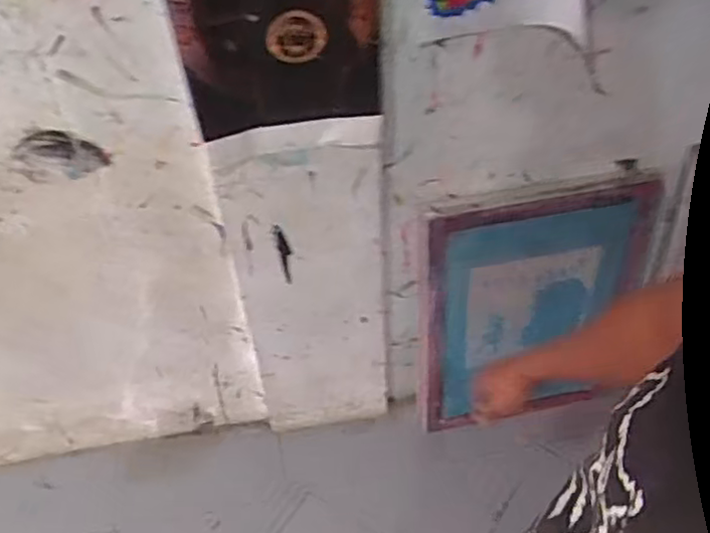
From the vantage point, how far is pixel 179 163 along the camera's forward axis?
45.25 inches

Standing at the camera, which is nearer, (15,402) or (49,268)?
(49,268)

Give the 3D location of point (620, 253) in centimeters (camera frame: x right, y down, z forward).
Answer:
(52.8, -2.5, 135.3)

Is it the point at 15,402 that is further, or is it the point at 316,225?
the point at 15,402

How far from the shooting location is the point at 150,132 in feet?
3.599

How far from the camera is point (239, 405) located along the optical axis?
5.427ft

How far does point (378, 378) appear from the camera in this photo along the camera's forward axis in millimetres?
1593

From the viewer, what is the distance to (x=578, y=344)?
64.4 centimetres

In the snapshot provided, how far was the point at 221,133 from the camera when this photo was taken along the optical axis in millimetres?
1063

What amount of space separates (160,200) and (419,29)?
1.743ft

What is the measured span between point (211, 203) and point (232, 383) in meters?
0.535

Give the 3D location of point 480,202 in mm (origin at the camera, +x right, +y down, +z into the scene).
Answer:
(234, -119, 1274)

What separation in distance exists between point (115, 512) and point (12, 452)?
287mm

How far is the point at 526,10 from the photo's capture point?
1031 mm

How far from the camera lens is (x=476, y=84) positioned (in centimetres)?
111.7

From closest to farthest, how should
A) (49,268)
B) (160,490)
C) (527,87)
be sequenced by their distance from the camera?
(527,87) → (49,268) → (160,490)

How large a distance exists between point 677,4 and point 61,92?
959mm

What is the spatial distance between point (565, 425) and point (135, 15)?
1.250 metres

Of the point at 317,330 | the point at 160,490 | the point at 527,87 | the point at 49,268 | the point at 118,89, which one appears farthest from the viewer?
the point at 160,490

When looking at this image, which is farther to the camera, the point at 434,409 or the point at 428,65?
the point at 434,409

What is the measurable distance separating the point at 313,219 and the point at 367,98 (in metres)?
0.260

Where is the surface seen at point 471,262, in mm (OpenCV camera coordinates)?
(227, -7, 1330)

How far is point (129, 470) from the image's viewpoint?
1668mm
